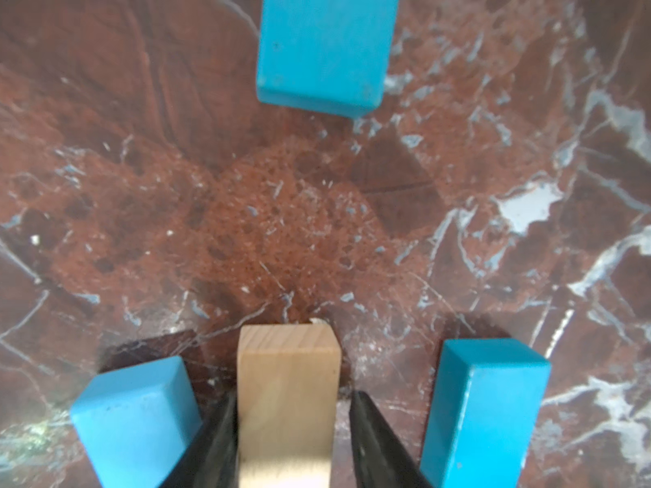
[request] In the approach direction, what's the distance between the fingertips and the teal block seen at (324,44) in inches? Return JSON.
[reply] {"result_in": 0.4}
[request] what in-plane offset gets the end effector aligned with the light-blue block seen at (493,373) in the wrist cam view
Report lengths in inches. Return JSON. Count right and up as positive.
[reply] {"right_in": 2.4, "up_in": 0.6}
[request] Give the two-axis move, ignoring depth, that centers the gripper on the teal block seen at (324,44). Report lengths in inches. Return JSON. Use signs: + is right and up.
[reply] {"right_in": 0.2, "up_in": 3.8}
